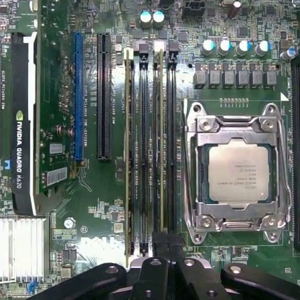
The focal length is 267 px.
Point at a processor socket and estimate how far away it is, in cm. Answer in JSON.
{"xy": [237, 173], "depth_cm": 18.8}
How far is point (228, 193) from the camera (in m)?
0.188
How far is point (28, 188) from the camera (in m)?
0.123
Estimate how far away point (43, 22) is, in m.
0.127
